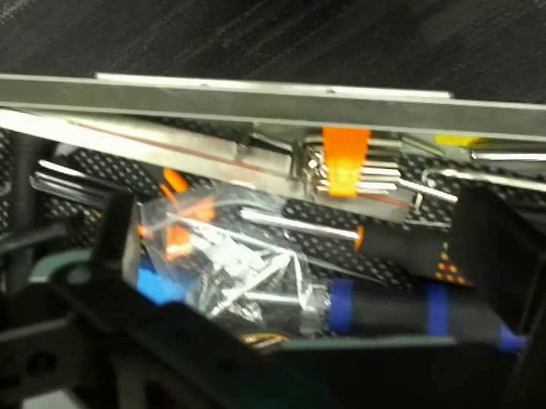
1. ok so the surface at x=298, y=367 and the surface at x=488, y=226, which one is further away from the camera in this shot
surface at x=488, y=226
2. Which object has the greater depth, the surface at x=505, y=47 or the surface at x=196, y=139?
surface at x=505, y=47
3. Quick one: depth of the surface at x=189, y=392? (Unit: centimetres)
8.3
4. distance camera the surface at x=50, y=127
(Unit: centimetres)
36.1
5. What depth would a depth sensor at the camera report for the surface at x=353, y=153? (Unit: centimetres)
33.8
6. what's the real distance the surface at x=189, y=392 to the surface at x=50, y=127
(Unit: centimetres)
31.8
